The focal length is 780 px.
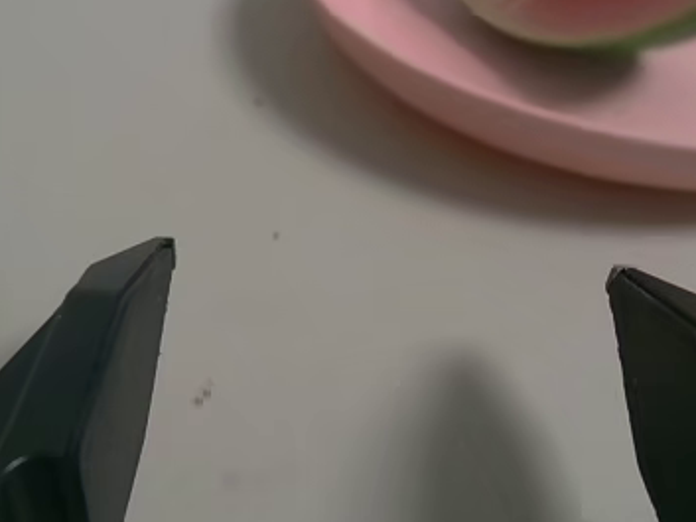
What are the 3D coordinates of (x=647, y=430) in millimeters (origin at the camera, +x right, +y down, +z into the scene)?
(42, 24, 110)

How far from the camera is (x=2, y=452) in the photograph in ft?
0.245

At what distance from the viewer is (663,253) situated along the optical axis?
7.25 inches

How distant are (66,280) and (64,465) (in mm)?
96

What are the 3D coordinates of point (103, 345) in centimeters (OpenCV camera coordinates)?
(-2.8, 1.0, 8.9)

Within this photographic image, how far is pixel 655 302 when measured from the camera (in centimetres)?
10.9

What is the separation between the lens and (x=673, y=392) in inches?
4.06

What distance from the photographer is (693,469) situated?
0.098 meters

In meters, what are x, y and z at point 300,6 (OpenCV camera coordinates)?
(-0.015, -0.081, 0.245)

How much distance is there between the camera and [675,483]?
0.102m

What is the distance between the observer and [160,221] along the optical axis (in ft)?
0.586

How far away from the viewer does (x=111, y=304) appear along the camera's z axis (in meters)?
0.095

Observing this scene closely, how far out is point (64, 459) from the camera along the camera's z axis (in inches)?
2.95

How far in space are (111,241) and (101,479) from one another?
0.318 ft
